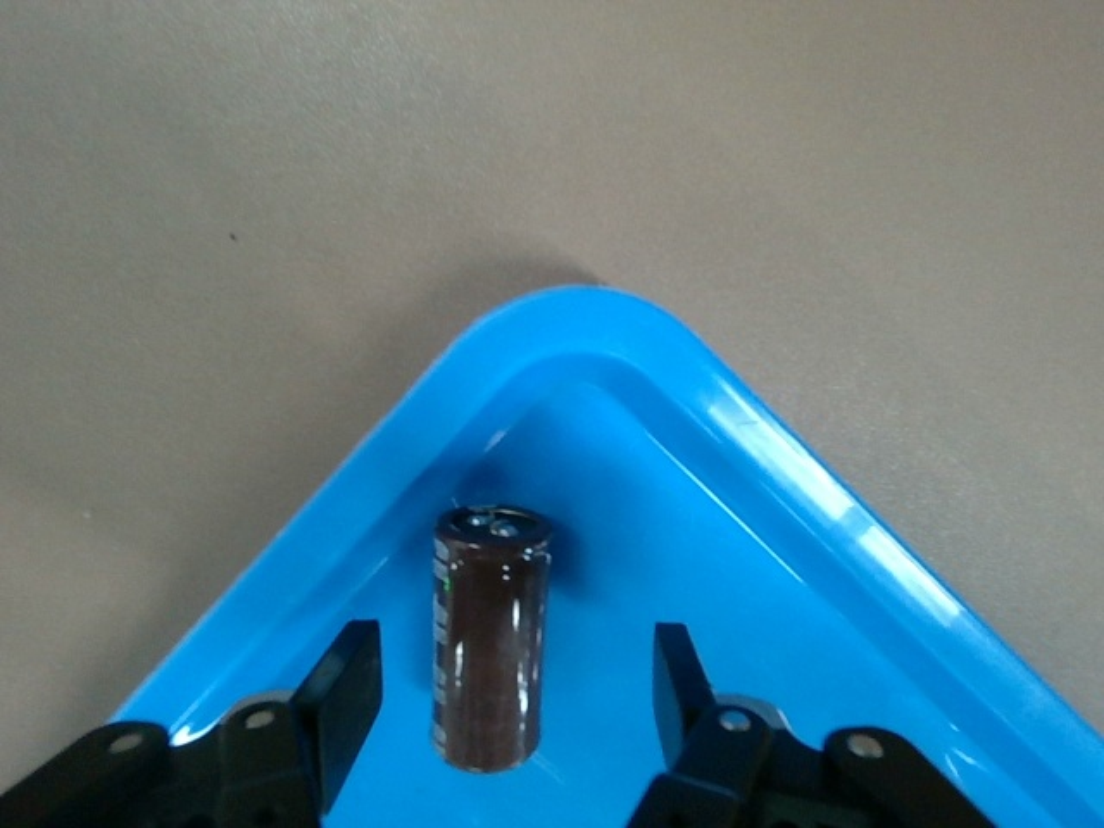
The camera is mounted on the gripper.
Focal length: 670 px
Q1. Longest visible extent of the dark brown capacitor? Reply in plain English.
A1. The true length of the dark brown capacitor, not its pixel size, is 2.6 inches.

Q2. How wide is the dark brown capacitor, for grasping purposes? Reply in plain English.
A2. Measured across, the dark brown capacitor comes to 1.1 inches.

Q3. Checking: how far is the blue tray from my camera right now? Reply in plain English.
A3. Measured from the camera, the blue tray is 5.8 inches away.

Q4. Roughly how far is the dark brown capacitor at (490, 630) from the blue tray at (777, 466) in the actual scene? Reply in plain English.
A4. The actual distance between the dark brown capacitor and the blue tray is close to 3.0 inches.

